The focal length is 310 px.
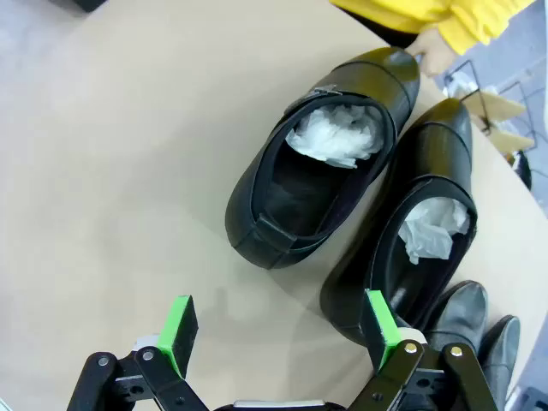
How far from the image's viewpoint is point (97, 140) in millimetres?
253

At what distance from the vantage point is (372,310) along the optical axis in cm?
12.1

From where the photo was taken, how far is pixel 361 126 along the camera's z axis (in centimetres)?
21.5

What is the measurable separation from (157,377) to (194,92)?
0.257 m

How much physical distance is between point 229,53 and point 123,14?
14.2cm

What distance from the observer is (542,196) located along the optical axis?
4.805 ft

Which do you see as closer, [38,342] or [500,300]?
[38,342]

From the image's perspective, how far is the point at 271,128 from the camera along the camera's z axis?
0.280 metres

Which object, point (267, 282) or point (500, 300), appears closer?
point (267, 282)

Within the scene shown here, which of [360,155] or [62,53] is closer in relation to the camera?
[360,155]

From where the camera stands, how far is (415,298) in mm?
211

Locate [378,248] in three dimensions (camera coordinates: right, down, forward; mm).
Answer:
(70, 24, 197)

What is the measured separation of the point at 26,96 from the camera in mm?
245

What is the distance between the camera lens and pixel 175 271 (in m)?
0.249

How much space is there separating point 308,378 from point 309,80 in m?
0.284

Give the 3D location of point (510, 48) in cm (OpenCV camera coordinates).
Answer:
(168.6, -115.9, 151.5)

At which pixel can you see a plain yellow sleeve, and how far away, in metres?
(462,17), 0.352 metres

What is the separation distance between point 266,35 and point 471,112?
1.302 m
